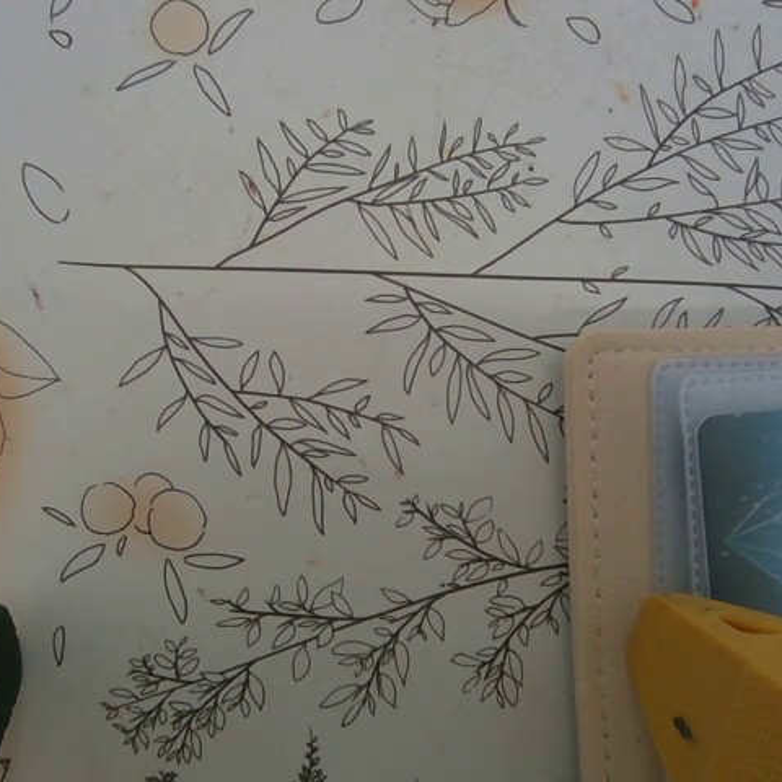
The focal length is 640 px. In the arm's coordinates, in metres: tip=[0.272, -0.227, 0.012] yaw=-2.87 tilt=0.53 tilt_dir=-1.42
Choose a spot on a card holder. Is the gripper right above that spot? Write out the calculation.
Card holder: at (610, 370)
Going straight down, the gripper lands at: (318, 620)
Gap right in the picture ≈ 0.045 m
Gap up in the picture ≈ 0.037 m
Picture right, in the arm's axes = (cos(yaw), sin(yaw)) = (cos(-2.87), sin(-2.87)) = (-0.963, -0.268)
Picture up, in the arm's axes = (-sin(yaw), cos(yaw)) = (0.268, -0.963)
Move = gap right * picture right + gap up * picture up = 0.045 * (-0.963, -0.268) + 0.037 * (0.268, -0.963) = (-0.033, -0.048) m
Goal = tip + move = (0.272, -0.227) + (-0.033, -0.048) = (0.239, -0.275) m
Length of the move = sqrt((-0.033)^2 + (-0.048)^2) = 0.058 m
Lined up (within 0.02 m)? 0.058 >= 0.02, so no
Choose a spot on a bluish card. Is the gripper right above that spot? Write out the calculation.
Bluish card: at (764, 463)
Going straight down, the gripper lands at: (318, 620)
Gap right in the picture ≈ 0.065 m
Gap up in the picture ≈ 0.024 m
Picture right, in the arm's axes = (cos(yaw), sin(yaw)) = (cos(-2.87), sin(-2.87)) = (-0.963, -0.268)
Picture up, in the arm's axes = (-sin(yaw), cos(yaw)) = (0.268, -0.963)
Move = gap right * picture right + gap up * picture up = 0.065 * (-0.963, -0.268) + 0.024 * (0.268, -0.963) = (-0.056, -0.041) m
Goal = tip + move = (0.272, -0.227) + (-0.056, -0.041) = (0.216, -0.268) m
Length of the move = sqrt((-0.056)^2 + (-0.041)^2) = 0.069 m
Lined up (within 0.02 m)? 0.069 >= 0.02, so no
